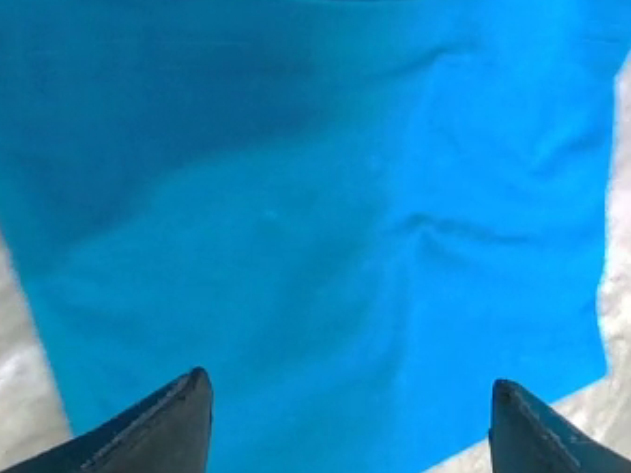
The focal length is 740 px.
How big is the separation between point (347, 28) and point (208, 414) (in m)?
0.112

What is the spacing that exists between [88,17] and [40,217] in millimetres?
48

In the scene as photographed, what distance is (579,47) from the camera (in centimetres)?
25.6

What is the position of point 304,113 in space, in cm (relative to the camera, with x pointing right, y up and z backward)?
(-0.3, 3.4, -20.8)

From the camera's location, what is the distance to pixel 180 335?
21.0cm

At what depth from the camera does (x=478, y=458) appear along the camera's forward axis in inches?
12.90

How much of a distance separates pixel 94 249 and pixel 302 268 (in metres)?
0.061

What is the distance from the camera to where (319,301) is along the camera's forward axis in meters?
0.229

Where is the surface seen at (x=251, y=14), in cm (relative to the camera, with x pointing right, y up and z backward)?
(-1.6, 5.6, -19.2)

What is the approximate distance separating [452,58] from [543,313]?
11.9cm

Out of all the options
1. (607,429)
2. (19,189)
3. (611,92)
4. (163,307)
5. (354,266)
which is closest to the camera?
(19,189)

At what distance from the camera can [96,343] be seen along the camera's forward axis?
19.8 cm

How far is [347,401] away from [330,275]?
0.049 meters

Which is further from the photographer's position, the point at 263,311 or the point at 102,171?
the point at 263,311

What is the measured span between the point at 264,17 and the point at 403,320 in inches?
4.33

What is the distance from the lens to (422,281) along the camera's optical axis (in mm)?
251

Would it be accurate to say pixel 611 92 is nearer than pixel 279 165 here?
No

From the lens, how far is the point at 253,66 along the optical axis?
197 millimetres

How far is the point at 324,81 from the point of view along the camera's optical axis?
0.680ft

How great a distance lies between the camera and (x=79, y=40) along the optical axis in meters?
0.174

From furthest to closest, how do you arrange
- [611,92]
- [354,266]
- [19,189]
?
[611,92], [354,266], [19,189]

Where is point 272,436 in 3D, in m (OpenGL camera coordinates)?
(-0.014, -0.065, -0.236)

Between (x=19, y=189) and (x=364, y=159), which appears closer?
(x=19, y=189)
